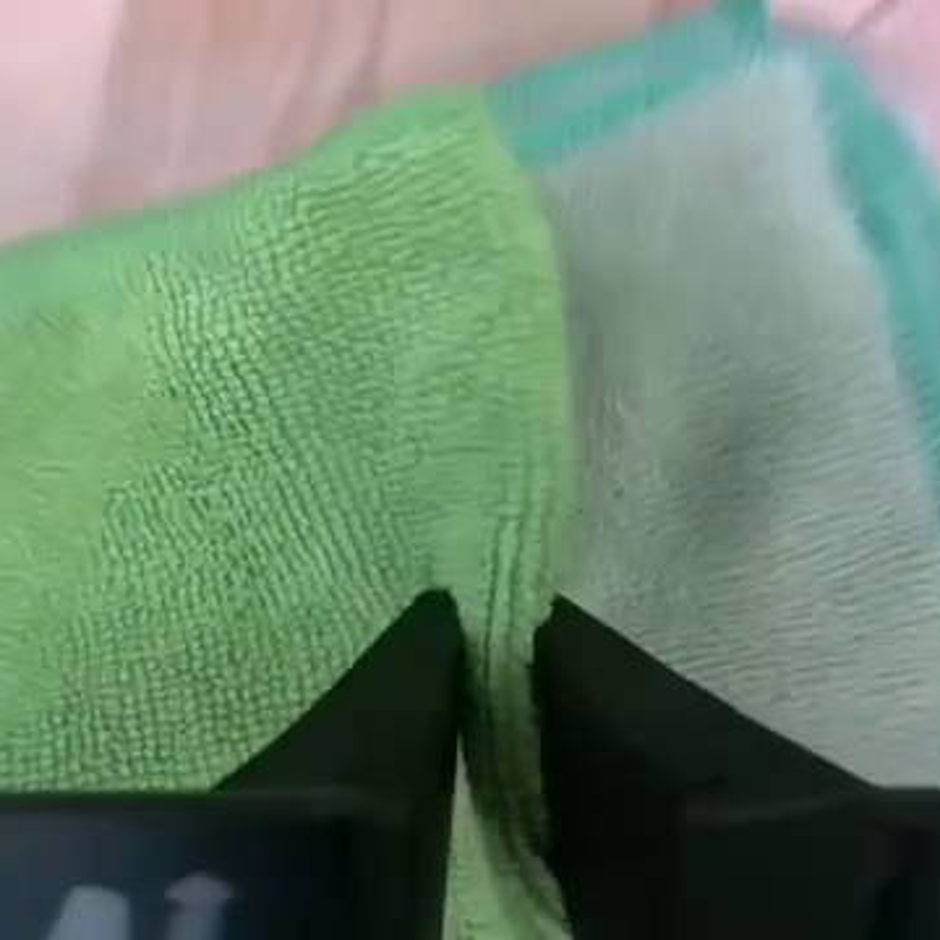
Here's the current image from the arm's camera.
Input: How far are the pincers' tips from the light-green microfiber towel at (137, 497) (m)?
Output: That's about 0.061 metres.
